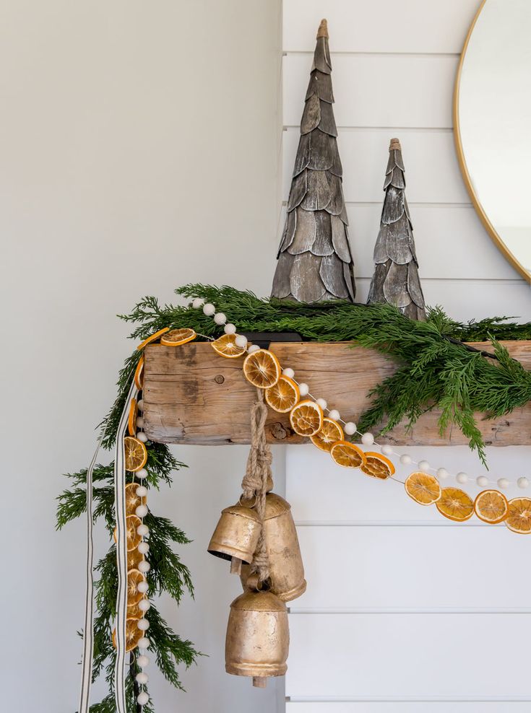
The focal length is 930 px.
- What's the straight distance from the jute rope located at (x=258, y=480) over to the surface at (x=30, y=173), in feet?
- 3.5 feet
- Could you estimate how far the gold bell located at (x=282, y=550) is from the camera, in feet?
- 4.8 feet
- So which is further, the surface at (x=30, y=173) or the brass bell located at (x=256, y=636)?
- the surface at (x=30, y=173)
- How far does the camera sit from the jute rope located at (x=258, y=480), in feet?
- 4.7 feet
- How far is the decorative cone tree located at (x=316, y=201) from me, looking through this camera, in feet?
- 5.2 feet
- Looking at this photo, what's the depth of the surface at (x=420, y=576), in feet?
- 5.5 feet
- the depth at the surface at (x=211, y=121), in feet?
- 7.1 feet
